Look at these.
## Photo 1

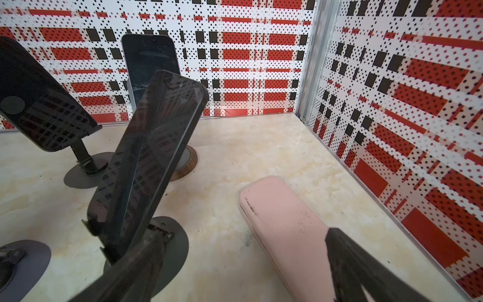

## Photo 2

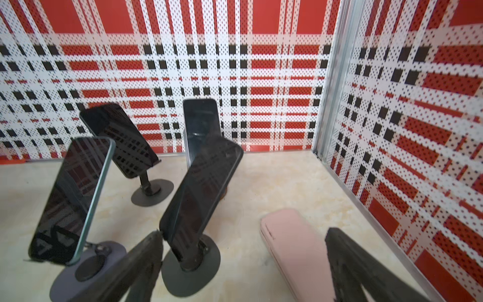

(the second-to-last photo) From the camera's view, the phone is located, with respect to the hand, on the left.
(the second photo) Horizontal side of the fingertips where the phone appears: left
